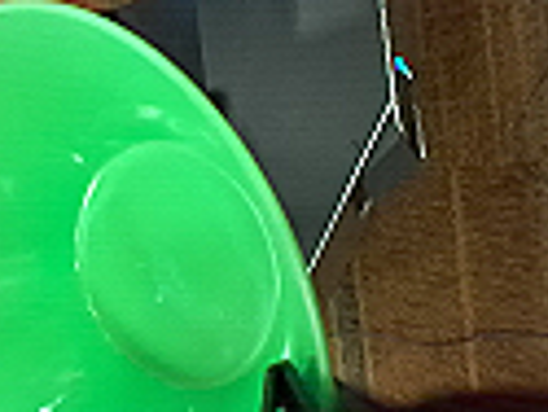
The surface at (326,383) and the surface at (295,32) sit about 43.6 centimetres from each other.
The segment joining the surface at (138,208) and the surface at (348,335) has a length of 72.7 centimetres.
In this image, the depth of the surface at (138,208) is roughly 16.4 centimetres.
